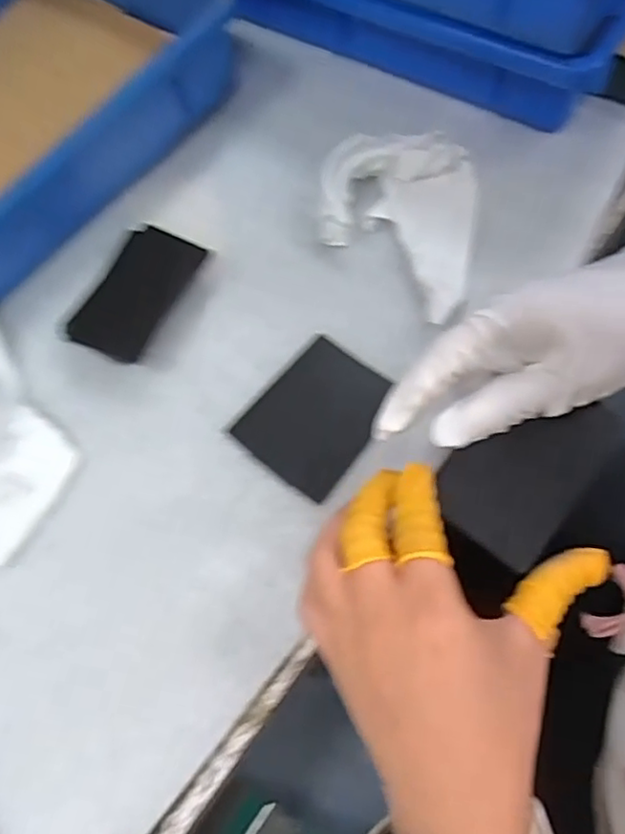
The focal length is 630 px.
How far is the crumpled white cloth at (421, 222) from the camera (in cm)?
40.2
